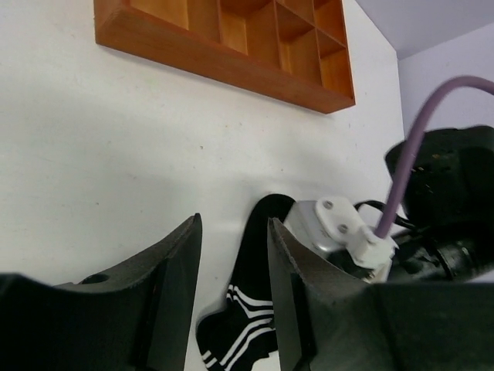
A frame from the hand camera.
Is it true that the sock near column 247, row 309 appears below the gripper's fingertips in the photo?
Yes.
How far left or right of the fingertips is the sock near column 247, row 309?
Should be 0.7cm to the right.
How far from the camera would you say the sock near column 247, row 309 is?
Around 30.4cm.
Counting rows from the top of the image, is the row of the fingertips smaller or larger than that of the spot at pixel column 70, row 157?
The row number is larger for the fingertips.
